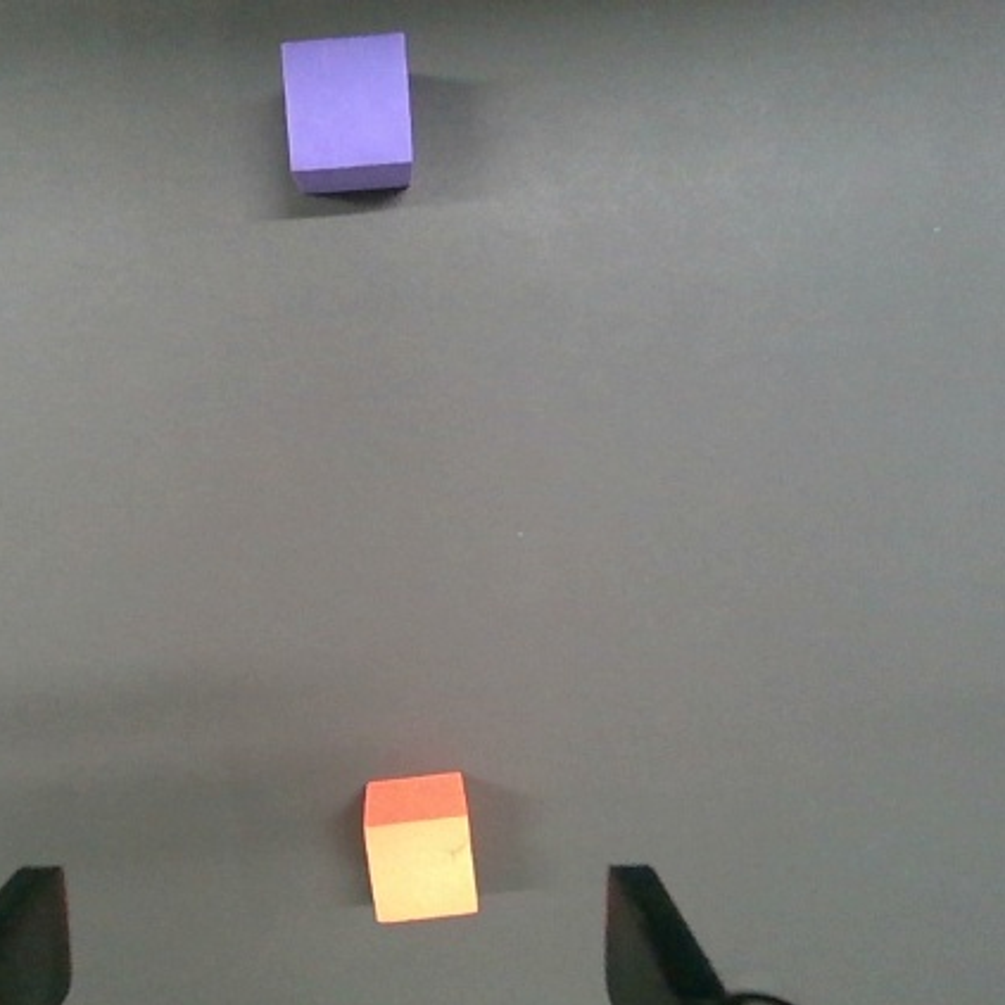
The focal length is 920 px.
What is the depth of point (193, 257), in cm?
52.4
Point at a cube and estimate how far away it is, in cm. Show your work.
Position in the image: (416, 837)
Opposite edges: (410, 779), (427, 918)
Apparent size = √((427 − 410)² + (918 − 779)²) = 140 px
Real size ≈ 8.3 cm
Depth = focal length × real size ÷ apparent size = 920 × 8.3 ÷ 140 = 54.5 cm
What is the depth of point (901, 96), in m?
0.501
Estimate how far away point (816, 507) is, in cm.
54.8
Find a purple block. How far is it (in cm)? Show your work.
Position in the image: (343, 84)
Opposite edges: (288, 118), (409, 109)
Apparent size = √((409 − 288)² + (118 − 109)²) = 121 px
Real size ≈ 6.0 cm
Depth = focal length × real size ÷ apparent size = 920 × 6.0 ÷ 121 = 45.6 cm
